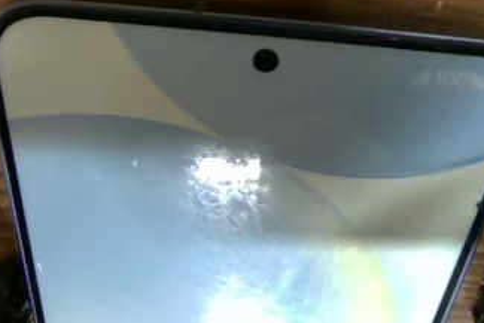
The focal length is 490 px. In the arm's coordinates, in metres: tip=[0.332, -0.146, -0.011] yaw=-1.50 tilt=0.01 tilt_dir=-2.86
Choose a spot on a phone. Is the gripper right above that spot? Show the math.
Phone: pixel (262, 218)
Spot straight below the gripper: (258, 286)
Error right in the image ≈ 0.000 m
Error up in the image ≈ 0.021 m
Image right, in the arm's axes = (cos(yaw), sin(yaw)) = (cos(-1.50), sin(-1.50)) = (0.071, -0.997)
Image up, in the arm's axes = (-sin(yaw), cos(yaw)) = (0.997, 0.071)
Move = error right × image right + error up × image up = 0.000 × (0.071, -0.997) + 0.021 × (0.997, 0.071) = (0.021, 0.001) m
Target = tip + move = (0.332, -0.146) + (0.021, 0.001) = (0.353, -0.145) m
Length of the move = √(0.021² + 0.001²) = 0.021 m
Lined up (within 0.02 m)? 0.021 ≥ 0.02, so no
